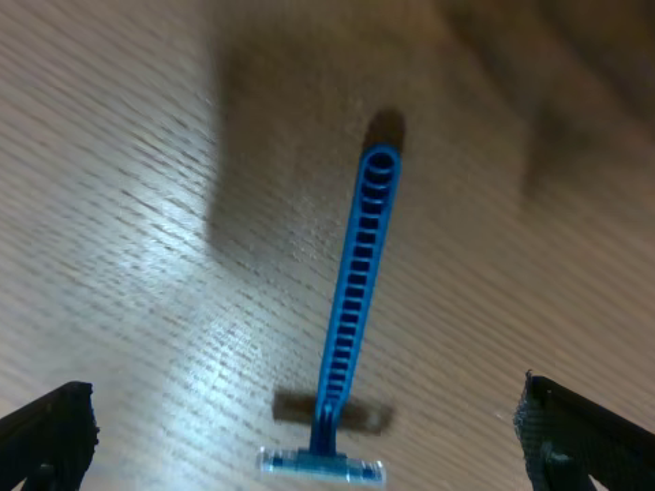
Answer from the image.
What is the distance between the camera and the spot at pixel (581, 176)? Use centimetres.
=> 13.2
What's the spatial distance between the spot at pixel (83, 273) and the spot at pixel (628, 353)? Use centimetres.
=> 18.2
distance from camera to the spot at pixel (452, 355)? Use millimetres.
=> 153
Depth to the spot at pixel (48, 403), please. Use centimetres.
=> 7.9
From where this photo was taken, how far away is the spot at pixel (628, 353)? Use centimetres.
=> 15.5
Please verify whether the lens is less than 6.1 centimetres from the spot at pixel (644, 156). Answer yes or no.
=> No.
